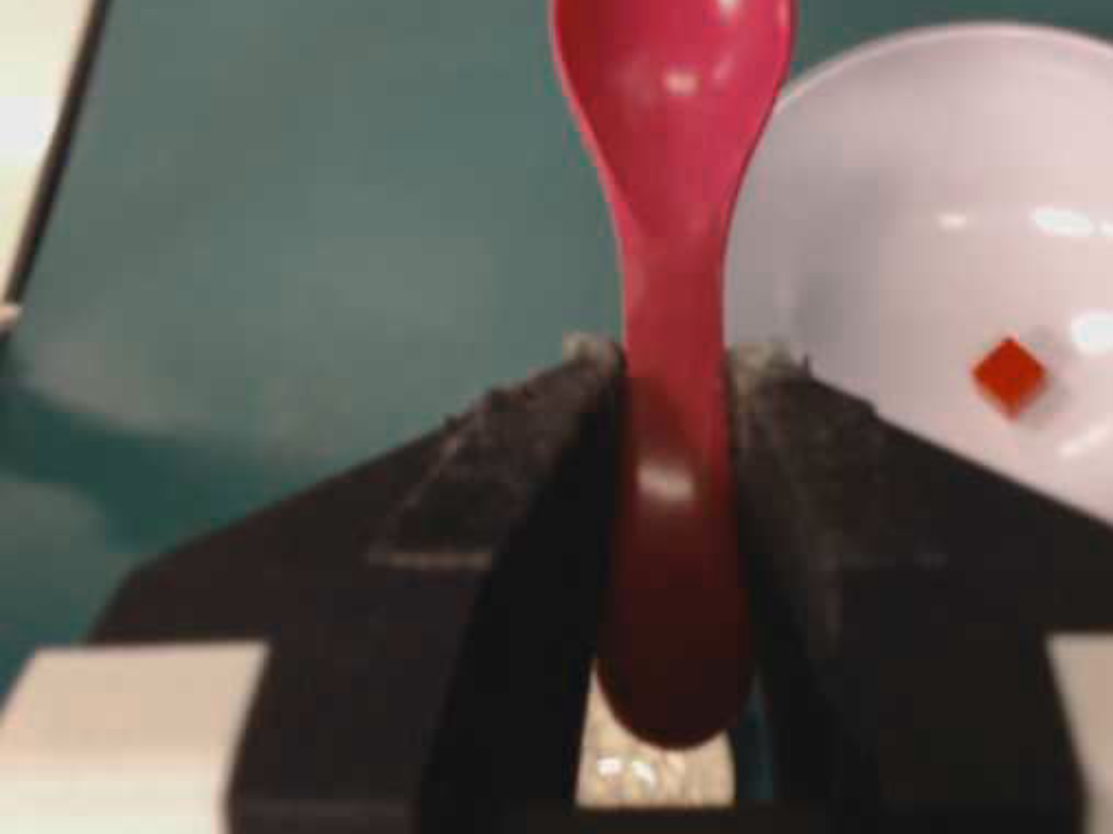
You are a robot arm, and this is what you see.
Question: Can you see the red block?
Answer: Yes

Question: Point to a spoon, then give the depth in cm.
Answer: (670, 25), 16.7 centimeters

